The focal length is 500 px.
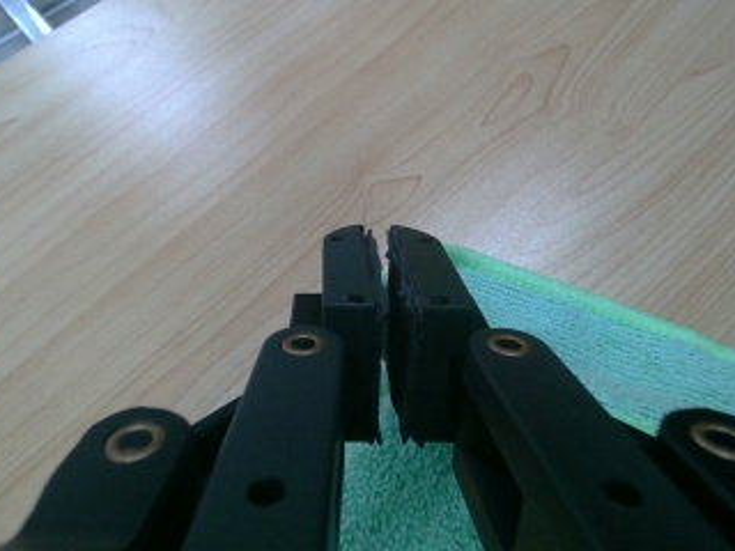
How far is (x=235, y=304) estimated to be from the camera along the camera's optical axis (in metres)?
0.180

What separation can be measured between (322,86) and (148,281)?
11.7 cm

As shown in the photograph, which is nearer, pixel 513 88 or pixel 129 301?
pixel 129 301

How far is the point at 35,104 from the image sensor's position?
239 mm

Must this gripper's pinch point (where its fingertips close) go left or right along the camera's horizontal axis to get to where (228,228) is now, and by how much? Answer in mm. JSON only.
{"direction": "left", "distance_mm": 60}

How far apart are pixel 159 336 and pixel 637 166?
0.192 m

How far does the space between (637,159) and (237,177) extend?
0.160m

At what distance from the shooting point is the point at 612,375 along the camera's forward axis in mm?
161

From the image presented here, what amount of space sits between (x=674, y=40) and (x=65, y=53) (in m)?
0.298

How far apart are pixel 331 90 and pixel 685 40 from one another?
158 millimetres

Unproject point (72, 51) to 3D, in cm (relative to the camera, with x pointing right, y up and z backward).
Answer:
(-15.6, 11.9, -25.5)

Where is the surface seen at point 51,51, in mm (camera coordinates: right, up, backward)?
(-169, 120, -257)

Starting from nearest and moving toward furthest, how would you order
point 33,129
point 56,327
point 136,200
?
1. point 56,327
2. point 136,200
3. point 33,129

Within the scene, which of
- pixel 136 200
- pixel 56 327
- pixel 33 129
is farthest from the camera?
pixel 33 129

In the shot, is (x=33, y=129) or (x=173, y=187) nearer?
(x=173, y=187)

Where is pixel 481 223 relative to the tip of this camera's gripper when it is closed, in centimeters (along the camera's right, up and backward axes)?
(3.8, 2.1, -7.7)

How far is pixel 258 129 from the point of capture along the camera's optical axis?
8.63 inches

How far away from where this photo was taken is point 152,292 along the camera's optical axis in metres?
0.185

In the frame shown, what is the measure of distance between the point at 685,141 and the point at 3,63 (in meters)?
0.330

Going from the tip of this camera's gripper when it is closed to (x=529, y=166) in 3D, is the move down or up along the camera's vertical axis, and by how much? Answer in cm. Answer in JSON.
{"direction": "up", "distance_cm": 4.5}

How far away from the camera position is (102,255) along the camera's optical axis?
0.638 ft

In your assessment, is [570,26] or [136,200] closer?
[136,200]

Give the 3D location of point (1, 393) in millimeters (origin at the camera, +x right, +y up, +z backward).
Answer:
(-131, -42, -170)

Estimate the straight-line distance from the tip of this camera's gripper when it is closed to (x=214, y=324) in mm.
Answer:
90

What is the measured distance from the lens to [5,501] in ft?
0.504

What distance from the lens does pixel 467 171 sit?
201mm

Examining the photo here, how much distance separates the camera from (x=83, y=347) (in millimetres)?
176
